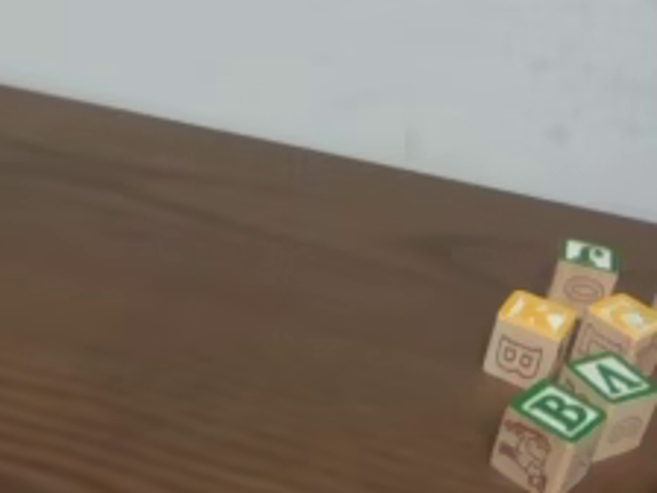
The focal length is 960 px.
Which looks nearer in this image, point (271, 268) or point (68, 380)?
point (68, 380)

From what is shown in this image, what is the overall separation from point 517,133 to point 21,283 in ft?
1.058

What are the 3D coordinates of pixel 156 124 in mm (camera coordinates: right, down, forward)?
(-113, -80, 635)

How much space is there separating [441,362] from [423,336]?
2.2 cm

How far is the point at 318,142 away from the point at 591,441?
0.326 metres

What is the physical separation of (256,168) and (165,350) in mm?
208

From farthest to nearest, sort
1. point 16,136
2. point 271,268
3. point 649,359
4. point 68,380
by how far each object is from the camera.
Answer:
point 16,136
point 271,268
point 649,359
point 68,380

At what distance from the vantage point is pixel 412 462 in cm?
37.2

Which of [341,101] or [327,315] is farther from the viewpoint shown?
[341,101]

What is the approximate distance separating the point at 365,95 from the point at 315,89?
3.2 cm

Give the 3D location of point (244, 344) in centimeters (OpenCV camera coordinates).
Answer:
(-3.7, 4.4, 42.5)

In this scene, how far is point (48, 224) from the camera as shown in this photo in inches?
19.45

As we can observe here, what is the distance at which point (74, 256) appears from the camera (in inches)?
18.54

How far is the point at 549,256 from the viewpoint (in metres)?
0.548

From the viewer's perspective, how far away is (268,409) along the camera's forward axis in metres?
0.387

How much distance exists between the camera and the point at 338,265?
1.643 ft

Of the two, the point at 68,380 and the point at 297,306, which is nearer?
the point at 68,380

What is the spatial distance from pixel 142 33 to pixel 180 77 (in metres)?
0.036

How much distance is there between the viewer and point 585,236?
1.903ft

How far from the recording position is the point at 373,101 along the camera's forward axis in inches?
24.23

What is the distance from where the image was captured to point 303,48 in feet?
2.001

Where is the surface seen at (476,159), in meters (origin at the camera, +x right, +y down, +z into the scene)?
(0.095, -0.055, 0.621)

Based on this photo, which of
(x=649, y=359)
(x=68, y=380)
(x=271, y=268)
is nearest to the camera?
(x=68, y=380)
